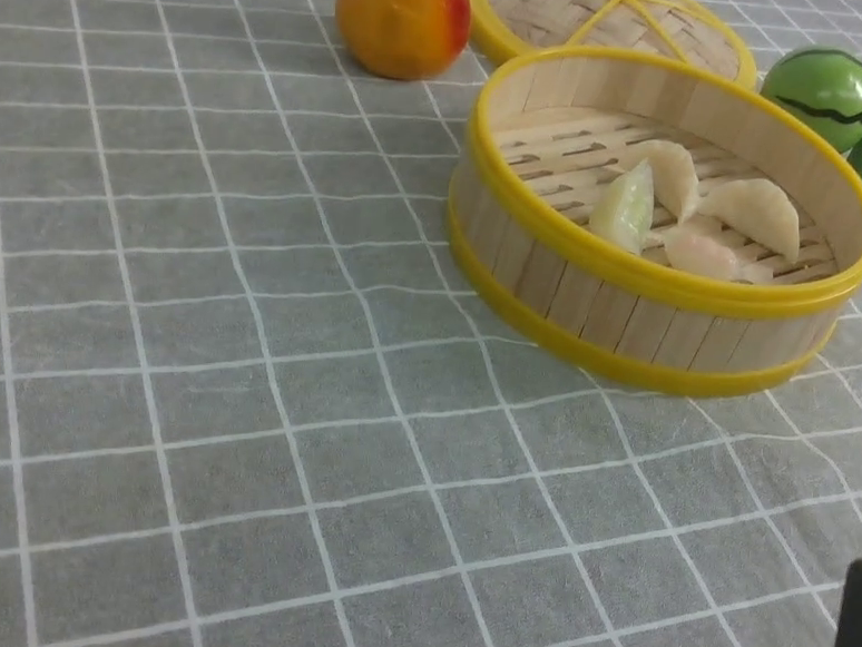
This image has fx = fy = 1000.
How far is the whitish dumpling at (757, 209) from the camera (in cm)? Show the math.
Real size ≈ 5.1 cm
Edge pixels: (716, 187), (799, 231)
Size in pixels = √((799 - 716)² + (231 - 187)²) = 94 px
Distance = focal length × real size / size in pixels = 1000 × 5.1 / 94 = 54.3 cm
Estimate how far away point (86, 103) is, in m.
0.54
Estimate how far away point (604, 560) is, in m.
0.41
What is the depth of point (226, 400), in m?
0.42
